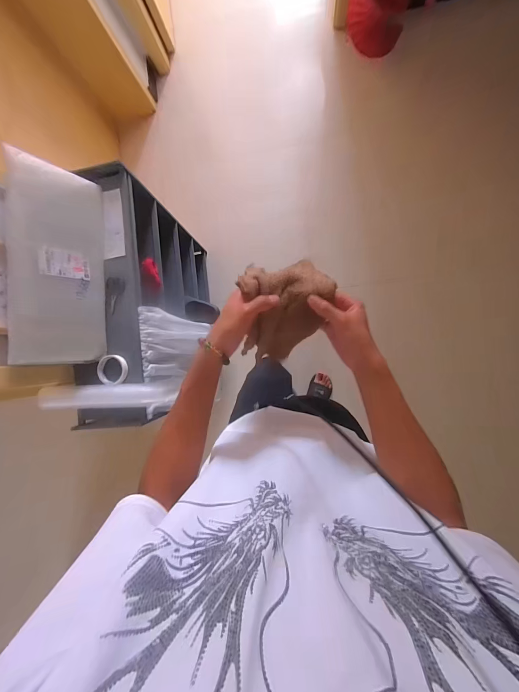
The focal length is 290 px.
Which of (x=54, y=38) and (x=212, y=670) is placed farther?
(x=54, y=38)

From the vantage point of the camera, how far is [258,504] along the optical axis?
0.32m

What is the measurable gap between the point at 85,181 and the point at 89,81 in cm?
118.2

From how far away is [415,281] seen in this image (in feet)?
6.76

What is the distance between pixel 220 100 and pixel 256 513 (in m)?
2.37

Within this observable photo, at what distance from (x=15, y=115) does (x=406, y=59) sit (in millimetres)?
2002

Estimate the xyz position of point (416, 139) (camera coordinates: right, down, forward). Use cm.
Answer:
(102.7, -135.7, 188.3)

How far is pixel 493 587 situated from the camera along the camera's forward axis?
25.0cm

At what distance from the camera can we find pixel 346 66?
1.78 m

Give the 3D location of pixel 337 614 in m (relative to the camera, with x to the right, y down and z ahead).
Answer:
(0.060, 0.204, 0.218)

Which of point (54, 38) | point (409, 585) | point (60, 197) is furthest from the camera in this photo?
point (54, 38)

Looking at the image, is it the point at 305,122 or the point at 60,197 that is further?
the point at 305,122

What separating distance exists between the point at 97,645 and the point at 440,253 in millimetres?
2432

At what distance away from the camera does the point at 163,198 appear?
6.122 ft

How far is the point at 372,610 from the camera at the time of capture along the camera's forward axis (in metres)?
0.23

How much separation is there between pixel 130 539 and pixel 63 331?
2.283 ft

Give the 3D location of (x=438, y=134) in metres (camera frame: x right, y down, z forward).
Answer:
(1.126, -1.333, 1.808)

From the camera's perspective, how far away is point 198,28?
174.9 cm

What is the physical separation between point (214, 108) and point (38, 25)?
0.93 m

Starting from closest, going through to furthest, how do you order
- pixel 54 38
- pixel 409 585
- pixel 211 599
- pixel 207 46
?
pixel 211 599 → pixel 409 585 → pixel 54 38 → pixel 207 46

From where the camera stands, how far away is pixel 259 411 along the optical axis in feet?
1.96

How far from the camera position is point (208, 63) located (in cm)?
180.4

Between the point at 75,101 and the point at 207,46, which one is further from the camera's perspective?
the point at 207,46
